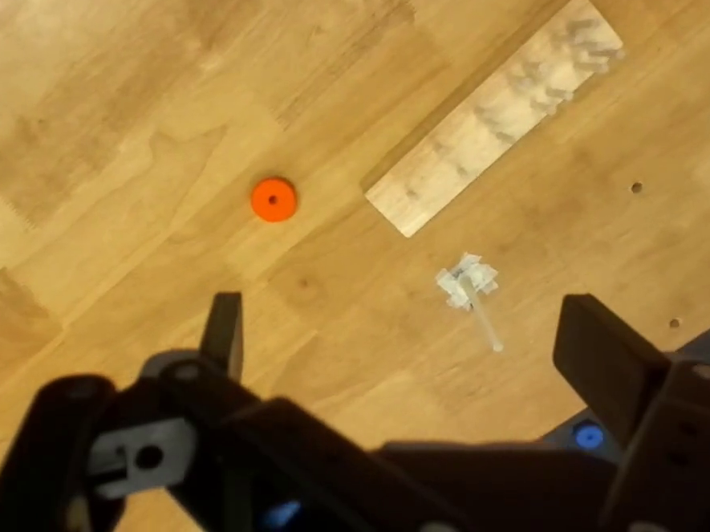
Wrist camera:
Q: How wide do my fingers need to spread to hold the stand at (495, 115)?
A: around 5.4 centimeters
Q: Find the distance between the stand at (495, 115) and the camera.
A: around 45.8 centimeters
